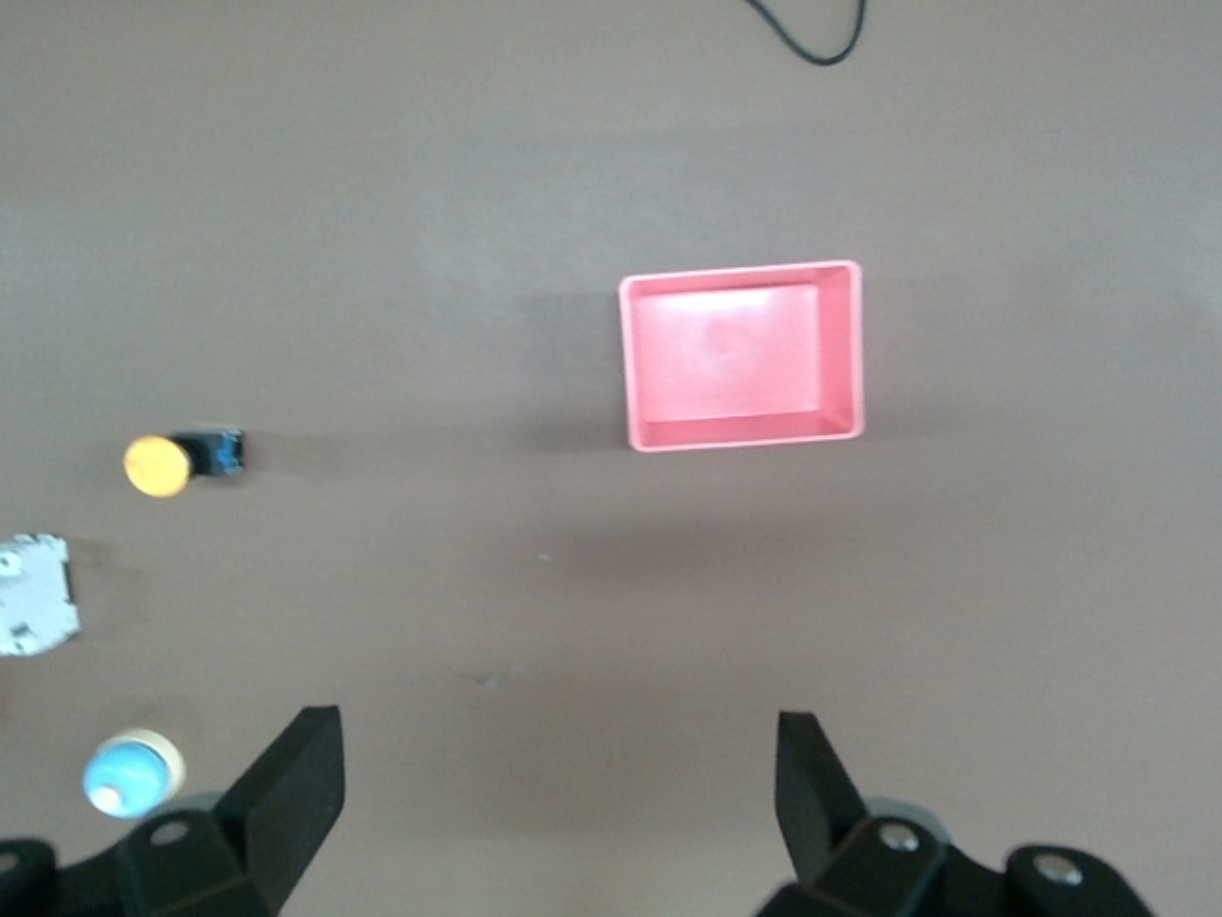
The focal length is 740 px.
The yellow cap is approximately 4.2 cm in width.
The z-distance from the camera to the yellow cap is 46.6 cm.
The pink tray has a depth from the camera of 51.9 cm.
